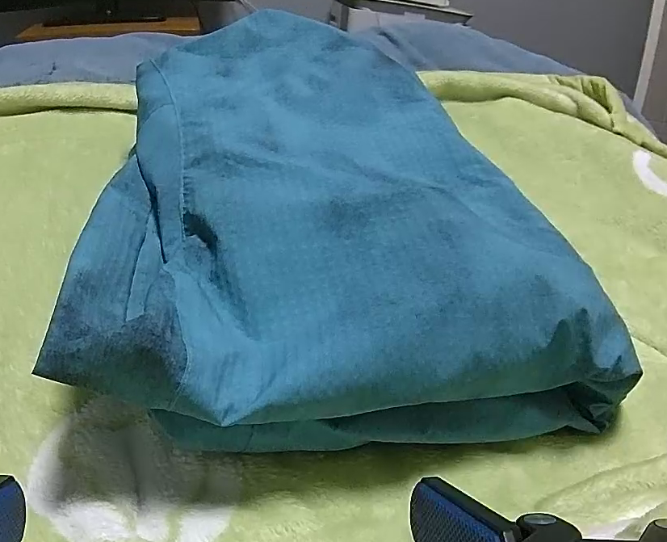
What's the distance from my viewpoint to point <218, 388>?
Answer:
241 mm or so.
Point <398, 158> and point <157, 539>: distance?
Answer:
I'd say 297 mm.
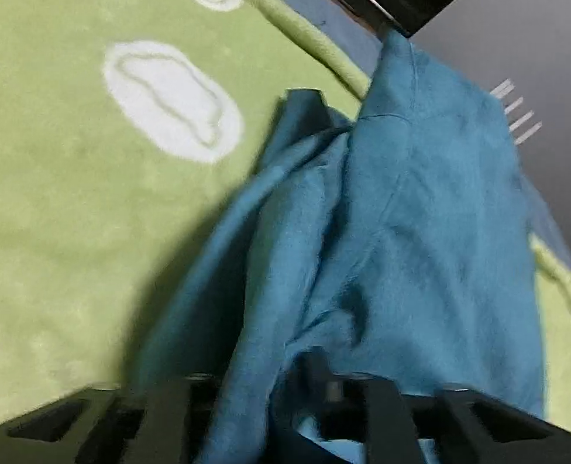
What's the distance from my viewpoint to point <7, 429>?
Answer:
68 mm or so.
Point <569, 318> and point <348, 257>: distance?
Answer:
I'd say 707 mm.
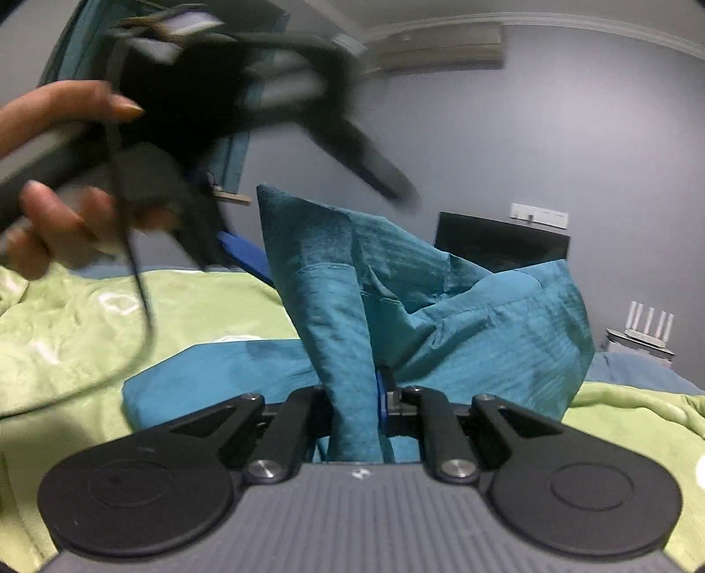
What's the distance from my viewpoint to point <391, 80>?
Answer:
2235 mm or so.
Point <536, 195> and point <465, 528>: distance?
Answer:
I'd say 2037 mm.
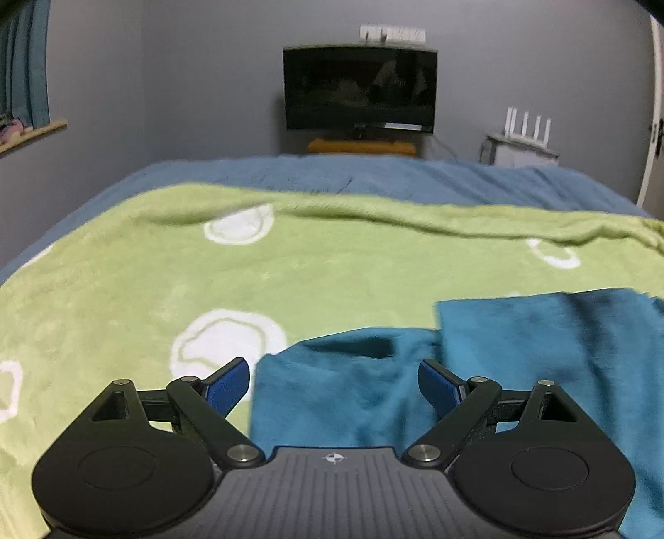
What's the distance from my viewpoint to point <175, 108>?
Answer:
1587 mm or so.
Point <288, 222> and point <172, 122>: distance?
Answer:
I'd say 1854 mm.
